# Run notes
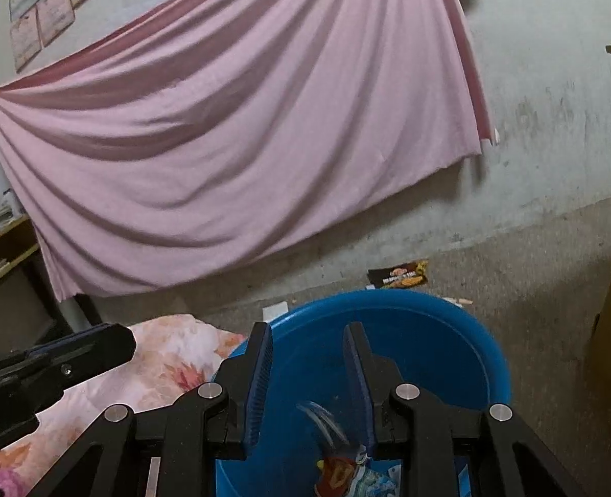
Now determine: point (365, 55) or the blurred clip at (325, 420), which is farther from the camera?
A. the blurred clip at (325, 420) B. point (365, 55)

B. point (365, 55)

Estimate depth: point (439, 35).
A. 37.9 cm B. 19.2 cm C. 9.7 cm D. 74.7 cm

D. 74.7 cm

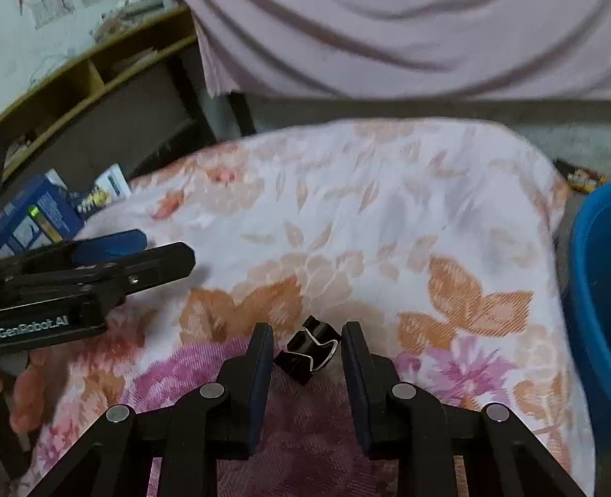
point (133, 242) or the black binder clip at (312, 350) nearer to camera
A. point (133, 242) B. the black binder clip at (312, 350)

B. the black binder clip at (312, 350)

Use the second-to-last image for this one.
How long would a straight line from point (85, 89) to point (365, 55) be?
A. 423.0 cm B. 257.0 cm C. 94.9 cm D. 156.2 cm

C. 94.9 cm

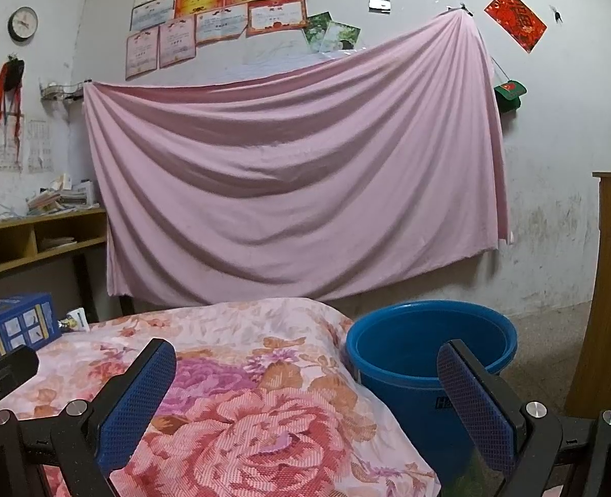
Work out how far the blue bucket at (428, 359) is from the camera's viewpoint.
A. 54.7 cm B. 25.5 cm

A. 54.7 cm

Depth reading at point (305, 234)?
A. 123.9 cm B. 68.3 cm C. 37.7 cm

A. 123.9 cm

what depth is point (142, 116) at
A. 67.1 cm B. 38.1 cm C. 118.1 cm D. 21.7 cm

C. 118.1 cm

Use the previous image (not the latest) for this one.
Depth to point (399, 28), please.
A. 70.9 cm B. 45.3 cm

A. 70.9 cm

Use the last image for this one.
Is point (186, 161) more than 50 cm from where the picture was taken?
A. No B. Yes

B. Yes

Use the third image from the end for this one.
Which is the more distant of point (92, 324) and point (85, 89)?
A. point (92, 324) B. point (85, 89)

A. point (92, 324)

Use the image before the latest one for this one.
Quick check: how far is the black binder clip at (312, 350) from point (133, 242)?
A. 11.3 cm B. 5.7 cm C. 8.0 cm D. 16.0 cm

D. 16.0 cm

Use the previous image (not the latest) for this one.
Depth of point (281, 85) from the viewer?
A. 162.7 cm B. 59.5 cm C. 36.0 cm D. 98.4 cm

D. 98.4 cm

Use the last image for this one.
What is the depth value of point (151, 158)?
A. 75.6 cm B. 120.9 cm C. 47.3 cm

B. 120.9 cm

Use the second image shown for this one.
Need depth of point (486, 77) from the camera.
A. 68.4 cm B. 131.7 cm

A. 68.4 cm

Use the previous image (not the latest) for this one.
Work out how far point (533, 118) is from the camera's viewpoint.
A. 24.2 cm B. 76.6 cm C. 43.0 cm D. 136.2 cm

B. 76.6 cm

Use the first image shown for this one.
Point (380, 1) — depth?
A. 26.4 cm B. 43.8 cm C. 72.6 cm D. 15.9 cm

C. 72.6 cm

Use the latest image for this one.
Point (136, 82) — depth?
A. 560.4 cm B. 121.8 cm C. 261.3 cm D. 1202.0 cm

B. 121.8 cm

